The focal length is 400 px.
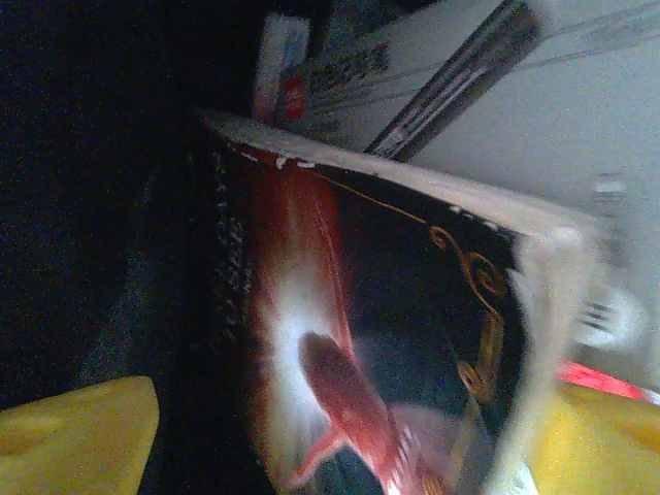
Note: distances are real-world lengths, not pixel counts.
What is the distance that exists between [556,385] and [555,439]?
0.035ft

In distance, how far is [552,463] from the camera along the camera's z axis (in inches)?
3.13

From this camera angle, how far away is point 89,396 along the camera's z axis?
80 mm

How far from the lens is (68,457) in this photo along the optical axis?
65mm

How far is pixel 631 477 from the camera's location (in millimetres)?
59

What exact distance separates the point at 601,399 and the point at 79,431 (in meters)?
0.095

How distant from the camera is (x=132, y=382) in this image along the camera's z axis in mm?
86

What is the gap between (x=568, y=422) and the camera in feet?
0.243

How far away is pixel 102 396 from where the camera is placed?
0.261 feet

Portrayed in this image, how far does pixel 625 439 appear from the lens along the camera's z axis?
63 mm

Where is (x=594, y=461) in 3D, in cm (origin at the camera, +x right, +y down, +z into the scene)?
(4.3, 3.6, 6.7)

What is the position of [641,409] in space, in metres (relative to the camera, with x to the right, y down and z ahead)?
(0.056, 0.030, 0.073)

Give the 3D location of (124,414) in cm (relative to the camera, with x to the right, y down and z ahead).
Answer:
(-4.2, 3.4, 8.1)

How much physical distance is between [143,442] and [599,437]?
9.0 cm

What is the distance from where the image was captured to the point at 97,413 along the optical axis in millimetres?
74
